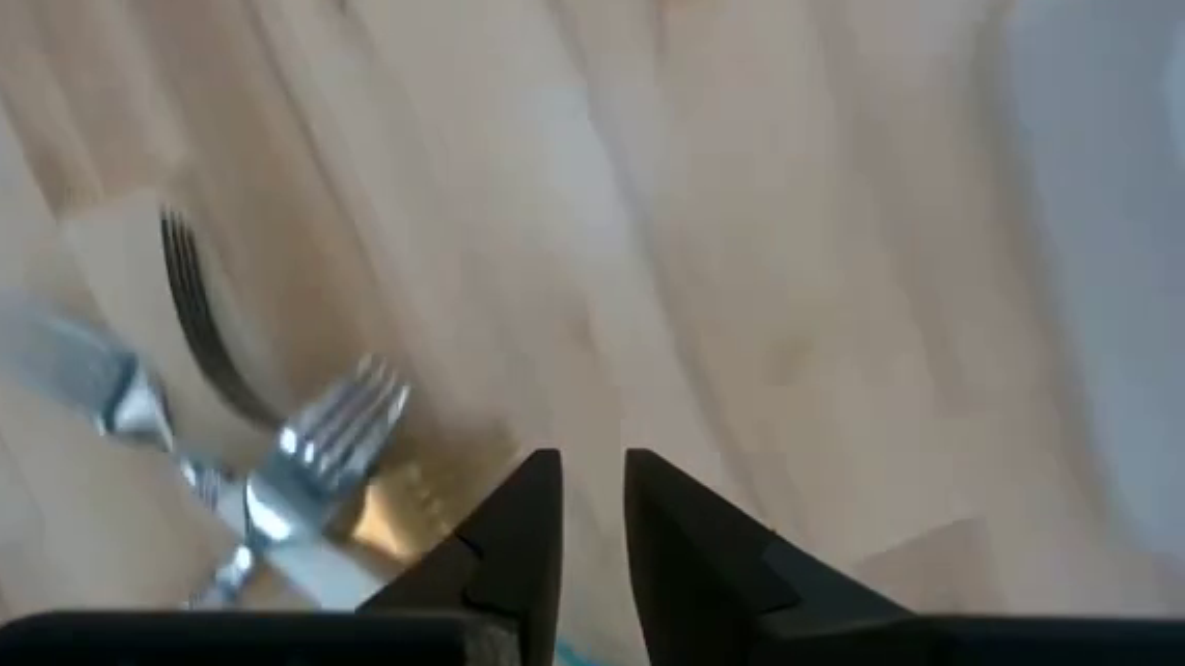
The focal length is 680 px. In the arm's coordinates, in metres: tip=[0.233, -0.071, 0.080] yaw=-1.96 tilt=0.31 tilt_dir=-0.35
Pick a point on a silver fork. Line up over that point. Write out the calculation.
Silver fork: at (310, 476)
Going straight down, the gripper lands at: (573, 413)
Error right in the picture ≈ -0.073 m
Error up in the picture ≈ -0.016 m
Picture right, in the arm's axes = (cos(yaw), sin(yaw)) = (cos(-1.96), sin(-1.96)) = (-0.379, -0.925)
Picture up, in the arm's axes = (-sin(yaw), cos(yaw)) = (0.925, -0.379)
Move = error right · picture right + error up · picture up = -0.073 · (-0.379, -0.925) + (-0.016) · (0.925, -0.379) = (0.013, 0.074) m
Goal = tip + move = (0.233, -0.071) + (0.013, 0.074) = (0.246, 0.003) m
Distance to move = √(0.013² + 0.074²) = 0.075 m
Lined up to begin with (within 0.02 m)? 0.075 ≥ 0.02, so no
